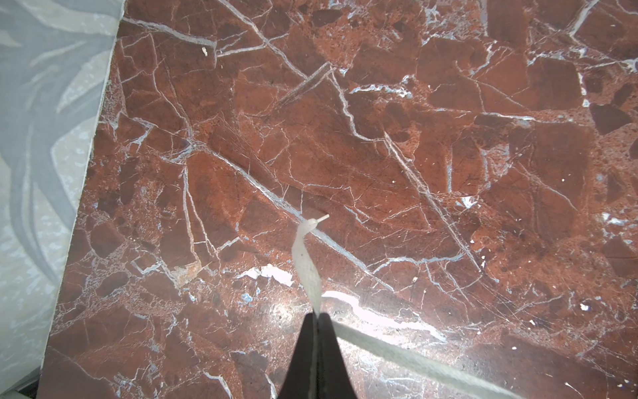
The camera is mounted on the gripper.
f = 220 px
Input: distance camera point <358, 182>
I need it in millimetres.
Output: 207 mm
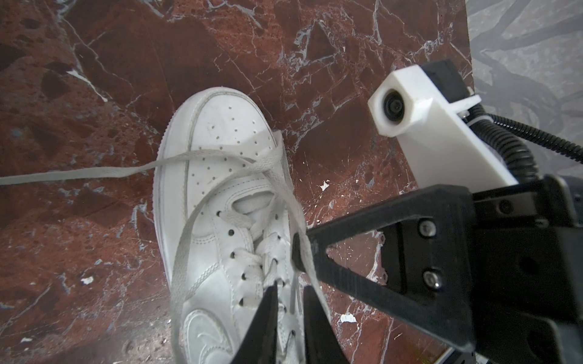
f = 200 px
Input: distance camera point <260, 106>
I need it in millimetres.
Output: 209 mm
